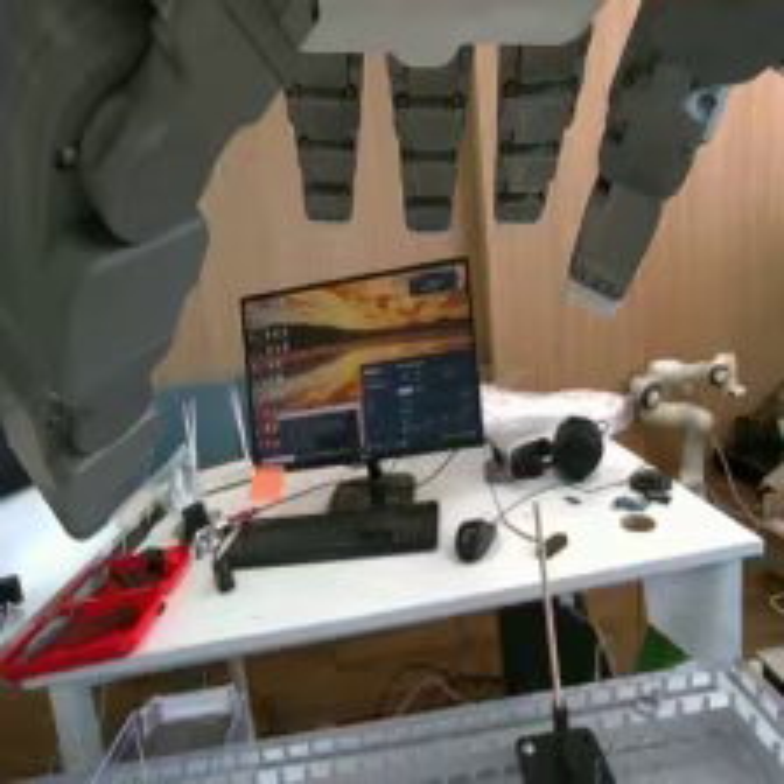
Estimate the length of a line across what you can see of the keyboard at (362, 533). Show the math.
Real size ≈ 41.8 cm
Opposite edges: (228, 547), (437, 526)
Size in pixels = sqrt((437 - 228)^2 + (547 - 526)^2) = 210 px
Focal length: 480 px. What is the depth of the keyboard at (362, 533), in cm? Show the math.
Distance = focal length * real size / size in pixels = 480 * 41.8 / 210 = 95.5 cm
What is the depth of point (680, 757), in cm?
40.3
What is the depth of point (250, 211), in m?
2.564
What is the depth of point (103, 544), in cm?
112.2
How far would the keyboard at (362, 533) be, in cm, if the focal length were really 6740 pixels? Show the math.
Distance = focal length * real size / size in pixels = 6740 * 41.8 / 210 = 1341.6 cm
